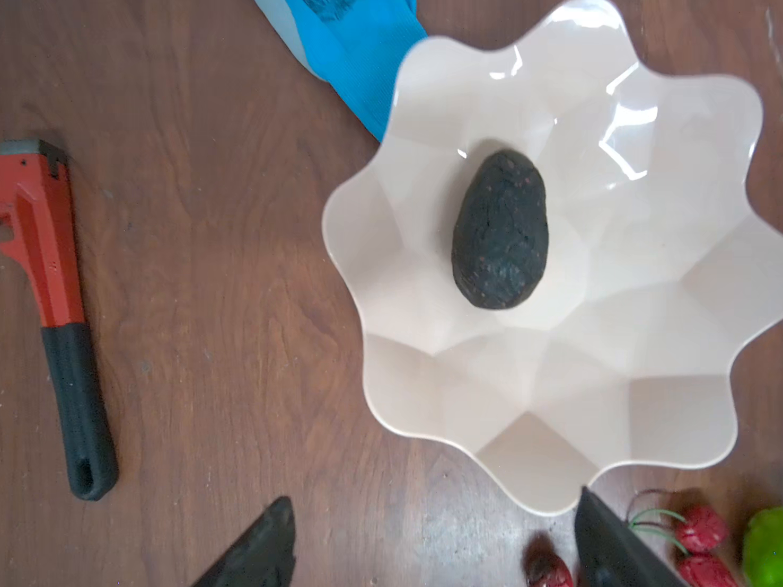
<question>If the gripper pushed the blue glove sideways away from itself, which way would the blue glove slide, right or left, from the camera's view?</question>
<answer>left</answer>
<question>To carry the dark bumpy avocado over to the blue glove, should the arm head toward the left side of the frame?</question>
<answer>yes</answer>
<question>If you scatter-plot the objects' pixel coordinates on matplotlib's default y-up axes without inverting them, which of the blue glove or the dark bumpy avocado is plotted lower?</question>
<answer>the blue glove</answer>
